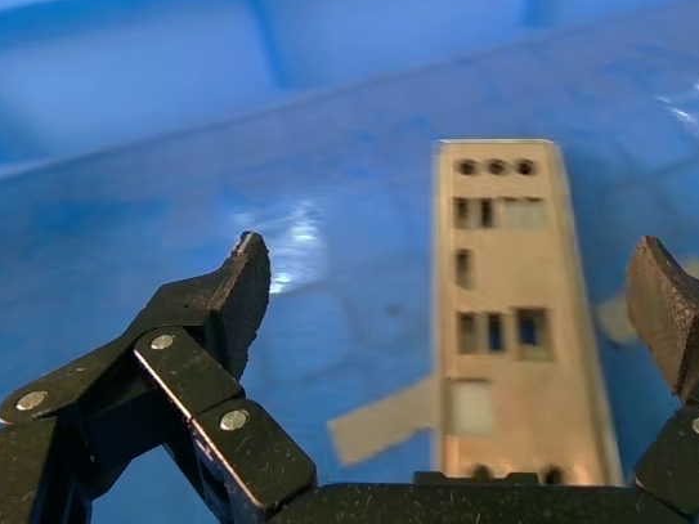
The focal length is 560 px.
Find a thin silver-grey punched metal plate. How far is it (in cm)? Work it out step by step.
Position in the image: (511, 305)
Endpoints: (431, 315), (587, 309)
Span in the image = sqrt((587 - 431)^2 + (315 - 309)^2) = 156 px
Real span: about 4.7 cm
Distance from the camera = focal length * real span / span in the image = 560 * 4.7 / 156 = 16.9 cm
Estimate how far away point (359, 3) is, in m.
0.235
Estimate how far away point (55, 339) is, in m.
0.187
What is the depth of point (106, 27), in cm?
20.8
